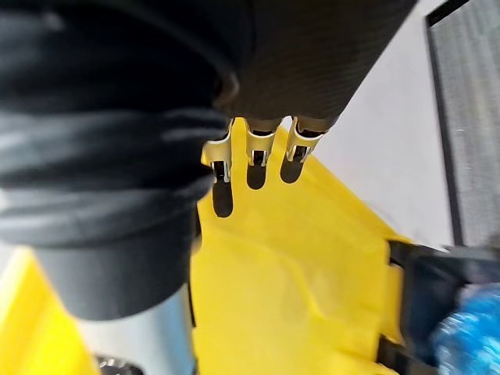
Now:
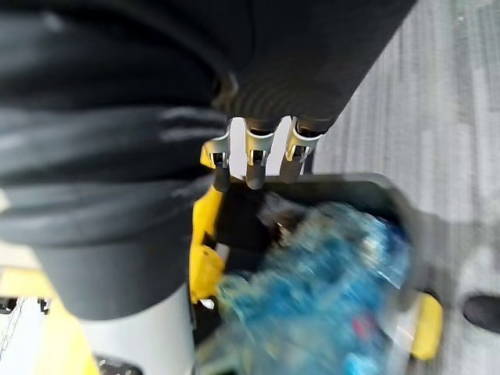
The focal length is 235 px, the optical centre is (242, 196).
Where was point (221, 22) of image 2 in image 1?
on the gripper
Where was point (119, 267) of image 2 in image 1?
on the gripper
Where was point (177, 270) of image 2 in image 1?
on the gripper
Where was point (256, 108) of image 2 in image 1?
on the gripper
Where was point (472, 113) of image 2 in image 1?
out of view
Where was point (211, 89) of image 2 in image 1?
on the gripper
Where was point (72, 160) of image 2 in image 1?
on the gripper
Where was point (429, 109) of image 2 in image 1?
out of view
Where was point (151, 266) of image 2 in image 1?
on the gripper
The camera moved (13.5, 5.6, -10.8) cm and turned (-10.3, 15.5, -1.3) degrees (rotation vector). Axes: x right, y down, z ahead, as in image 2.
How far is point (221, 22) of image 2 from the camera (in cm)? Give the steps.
Match in image 1: it moves with the camera, so can't triangulate
Depth ≈ 4.8 cm
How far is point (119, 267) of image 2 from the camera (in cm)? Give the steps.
Match in image 1: it moves with the camera, so can't triangulate
Depth ≈ 5.5 cm
